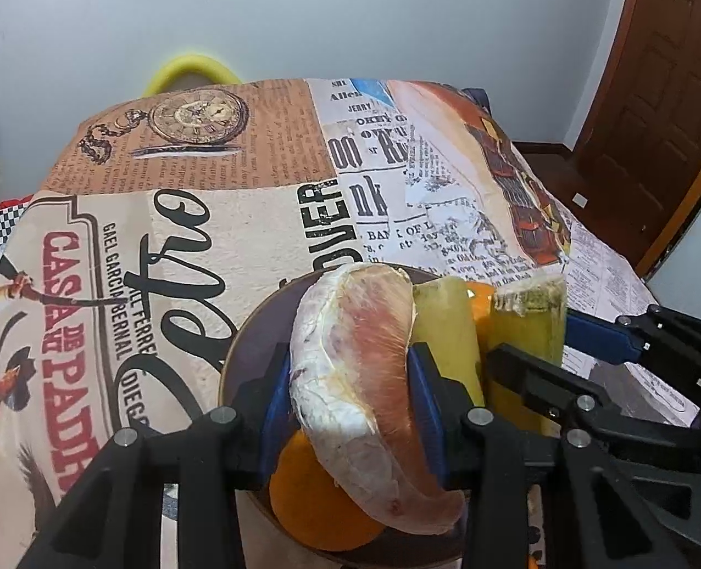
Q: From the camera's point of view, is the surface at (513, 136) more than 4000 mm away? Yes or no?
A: no
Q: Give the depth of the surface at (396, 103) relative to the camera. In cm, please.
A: roughly 40.7 cm
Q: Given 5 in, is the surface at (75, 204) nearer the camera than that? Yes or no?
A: no
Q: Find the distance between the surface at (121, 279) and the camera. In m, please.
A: roughly 0.226 m
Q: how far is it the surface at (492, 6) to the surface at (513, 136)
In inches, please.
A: roughly 31.2 in
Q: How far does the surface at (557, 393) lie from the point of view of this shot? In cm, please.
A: roughly 10.0 cm
